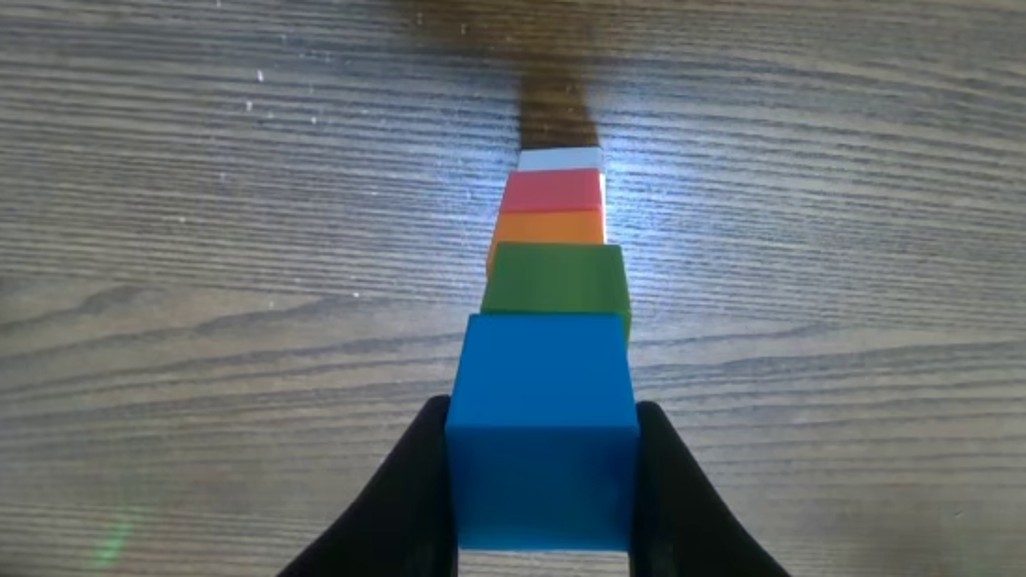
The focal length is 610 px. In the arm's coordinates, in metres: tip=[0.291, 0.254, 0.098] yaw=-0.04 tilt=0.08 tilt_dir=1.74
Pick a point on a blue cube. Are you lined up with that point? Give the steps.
Blue cube: at (542, 400)
Where the gripper would land: (550, 434)
Gap right in the picture ≈ -0.001 m
Gap up in the picture ≈ 0.014 m
Picture right, in the arm's axes = (cos(yaw), sin(yaw)) = (cos(-0.04), sin(-0.04)) = (0.999, -0.040)
Picture up, in the arm's axes = (-sin(yaw), cos(yaw)) = (0.040, 0.999)
Move = gap right · picture right + gap up · picture up = -0.001 · (0.999, -0.040) + 0.014 · (0.040, 0.999) = (0.000, 0.014) m
Target = tip + move = (0.291, 0.254) + (0.000, 0.014) = (0.291, 0.268) m
Length of the move = √(0.000² + 0.014²) = 0.014 m
Lined up (within 0.02 m)? 0.014 < 0.02, so yes
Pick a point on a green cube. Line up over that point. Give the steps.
Green cube: at (555, 286)
Where the gripper would land: (550, 434)
Gap right in the picture ≈ 0.000 m
Gap up in the picture ≈ 0.016 m
Picture right, in the arm's axes = (cos(yaw), sin(yaw)) = (cos(-0.04), sin(-0.04)) = (0.999, -0.040)
Picture up, in the arm's axes = (-sin(yaw), cos(yaw)) = (0.040, 0.999)
Move = gap right · picture right + gap up · picture up = 0.000 · (0.999, -0.040) + 0.016 · (0.040, 0.999) = (0.001, 0.016) m
Target = tip + move = (0.291, 0.254) + (0.001, 0.016) = (0.292, 0.270) m
Length of the move = √(0.001² + 0.016²) = 0.016 m
Lined up before the move (within 0.02 m)? 0.016 < 0.02, so yes
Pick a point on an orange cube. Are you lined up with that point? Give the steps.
Orange cube: at (550, 226)
Where the gripper would land: (550, 434)
Gap right in the picture ≈ -0.002 m
Gap up in the picture ≈ 0.016 m
Picture right, in the arm's axes = (cos(yaw), sin(yaw)) = (cos(-0.04), sin(-0.04)) = (0.999, -0.040)
Picture up, in the arm's axes = (-sin(yaw), cos(yaw)) = (0.040, 0.999)
Move = gap right · picture right + gap up · picture up = -0.002 · (0.999, -0.040) + 0.016 · (0.040, 0.999) = (-0.001, 0.016) m
Target = tip + move = (0.291, 0.254) + (-0.001, 0.016) = (0.290, 0.270) m
Length of the move = √((-0.001)² + 0.016²) = 0.016 m
Lined up (within 0.02 m)? 0.016 < 0.02, so yes
